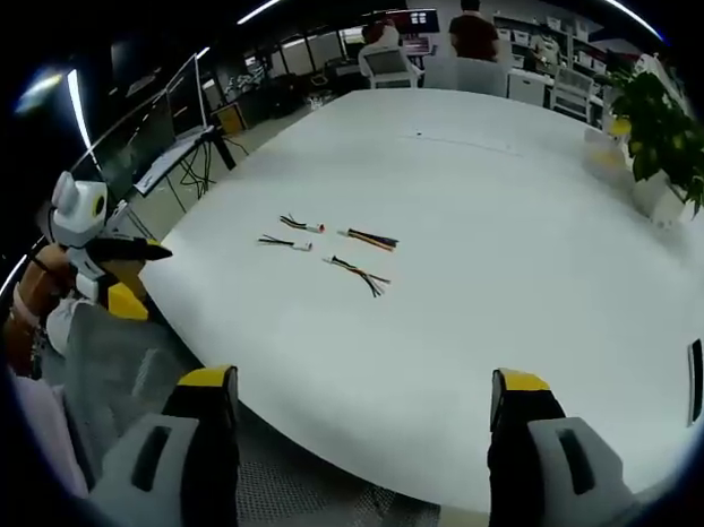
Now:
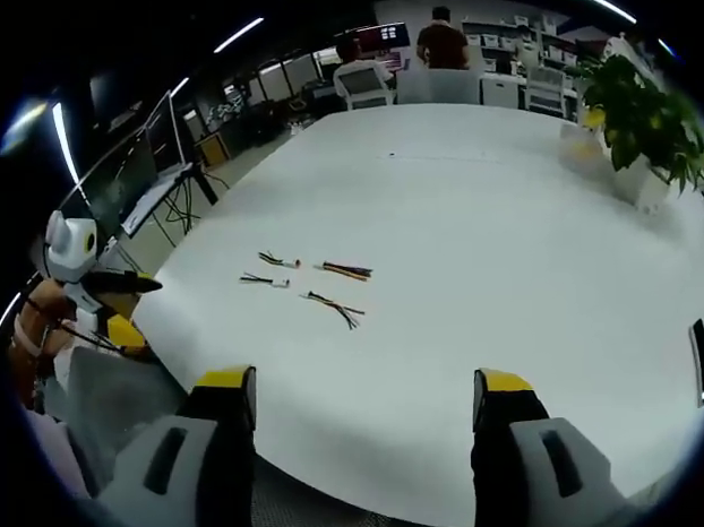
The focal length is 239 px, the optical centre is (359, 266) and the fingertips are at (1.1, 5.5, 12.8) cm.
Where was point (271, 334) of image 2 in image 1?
[289, 297]
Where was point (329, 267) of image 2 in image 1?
[354, 233]
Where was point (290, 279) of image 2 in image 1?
[313, 243]
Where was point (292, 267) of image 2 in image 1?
[316, 231]
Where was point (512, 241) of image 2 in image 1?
[533, 232]
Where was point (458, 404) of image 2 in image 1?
[475, 393]
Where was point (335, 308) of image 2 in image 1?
[359, 274]
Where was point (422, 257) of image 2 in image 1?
[448, 233]
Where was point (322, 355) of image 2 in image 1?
[343, 322]
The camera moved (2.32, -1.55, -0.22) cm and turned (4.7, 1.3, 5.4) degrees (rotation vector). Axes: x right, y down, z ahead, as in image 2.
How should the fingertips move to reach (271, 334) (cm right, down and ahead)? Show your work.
In image 1: (289, 297)
Lens distortion: too large to triangulate
Estimated depth ≈ 27.0 cm
Right of the camera ≈ -10.8 cm
Down from the camera ≈ 8.3 cm
Offset = (right, down, depth) − fingertips = (-10.8, 8.3, 27.0) − (1.1, 5.5, 12.8) = (-11.9, 2.8, 14.2) cm
Between the fingers? no
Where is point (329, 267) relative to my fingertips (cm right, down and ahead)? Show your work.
In image 1: (354, 233)
Lens distortion: small
Without the rotation = (354, 233) rotated by (-4.7, -1.3, -5.4) degrees = (346, 254)
Shift in x = 346 − 329 = 17 px
Pixels from centre = 346 − 359 = -13 px
Depth = (focal length × move right − pixels from centre × move ahead) / shift = (239 × 2.32 − (-13) × (-0.22)) / 17 = (554.48 − 2.86) / 17 = 551.62 / 17 = 32.4 cm
Right of the camera = (x − centre x) × depth / focal length = (329 − 359) × 32.4 / 239 = -4.1 cm
Down from the camera = (y − centre y) × depth / focal length = (267 − 266) × 32.4 / 239 = 0.1 cm
Offset = (right, down, depth) − fingertips = (-4.1, 0.1, 32.4) − (1.1, 5.5, 12.8) = (-5.2, -5.4, 19.6) cm
Between the fingers? no
